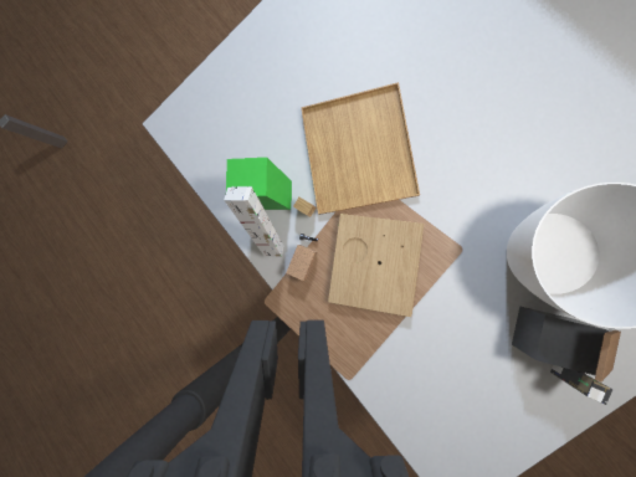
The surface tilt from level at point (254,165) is 0°.
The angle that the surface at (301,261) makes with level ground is 0°.
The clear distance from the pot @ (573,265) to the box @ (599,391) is 9.7 centimeters.
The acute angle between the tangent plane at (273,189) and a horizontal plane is 90°.
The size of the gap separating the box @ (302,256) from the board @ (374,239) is 3.9 centimeters.
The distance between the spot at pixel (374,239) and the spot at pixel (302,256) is 15.3 centimeters.
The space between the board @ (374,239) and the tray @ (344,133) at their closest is 0.9 centimeters.
